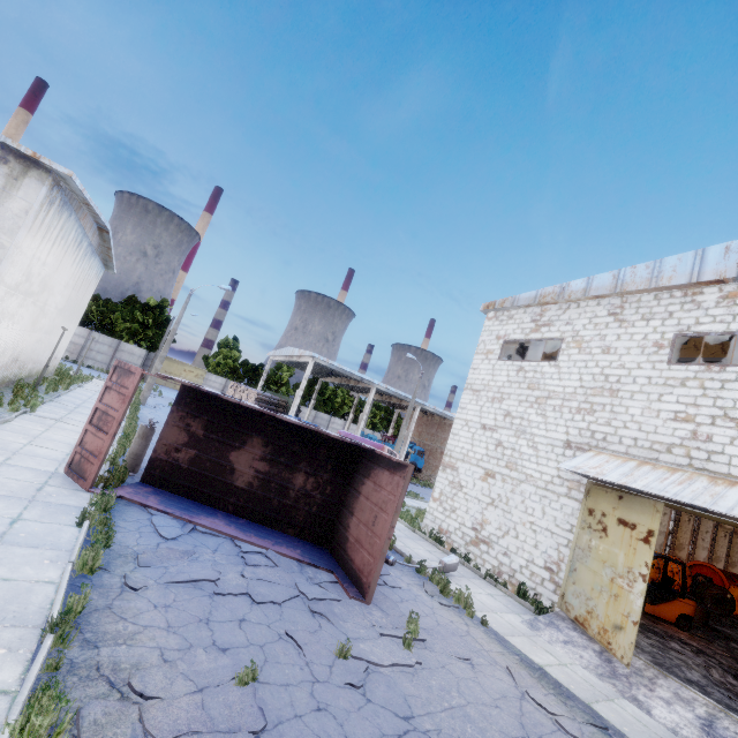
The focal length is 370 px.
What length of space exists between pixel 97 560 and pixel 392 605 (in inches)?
230

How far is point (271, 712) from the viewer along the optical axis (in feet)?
14.6

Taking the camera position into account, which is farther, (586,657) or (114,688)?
(586,657)

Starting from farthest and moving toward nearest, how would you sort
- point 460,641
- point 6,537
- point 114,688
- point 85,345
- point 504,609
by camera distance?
point 85,345 > point 504,609 > point 460,641 > point 6,537 > point 114,688

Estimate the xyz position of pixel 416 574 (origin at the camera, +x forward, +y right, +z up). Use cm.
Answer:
(1102, 143, -615)

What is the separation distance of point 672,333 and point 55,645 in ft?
50.9

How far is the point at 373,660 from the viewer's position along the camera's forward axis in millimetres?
6023

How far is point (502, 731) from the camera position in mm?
5523

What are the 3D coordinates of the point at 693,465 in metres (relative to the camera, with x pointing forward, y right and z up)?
(9.91, 8.72, -2.59)

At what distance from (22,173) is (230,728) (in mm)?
15531

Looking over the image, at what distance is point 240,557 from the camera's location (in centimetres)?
813

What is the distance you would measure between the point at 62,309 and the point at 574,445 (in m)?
25.5

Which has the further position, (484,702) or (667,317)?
(667,317)

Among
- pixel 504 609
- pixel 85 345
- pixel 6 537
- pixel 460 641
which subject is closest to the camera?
pixel 6 537

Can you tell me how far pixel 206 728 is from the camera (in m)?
3.95

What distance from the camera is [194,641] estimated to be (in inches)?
202

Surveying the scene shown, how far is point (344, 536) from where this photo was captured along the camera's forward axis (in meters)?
9.60

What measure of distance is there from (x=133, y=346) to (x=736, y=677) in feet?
161

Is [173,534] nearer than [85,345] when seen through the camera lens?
Yes

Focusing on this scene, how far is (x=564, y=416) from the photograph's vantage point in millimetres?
13289

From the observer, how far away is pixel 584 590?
1051 cm

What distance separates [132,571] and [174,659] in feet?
7.15

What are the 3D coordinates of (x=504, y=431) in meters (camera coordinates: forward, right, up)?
(15.10, 5.55, -2.57)
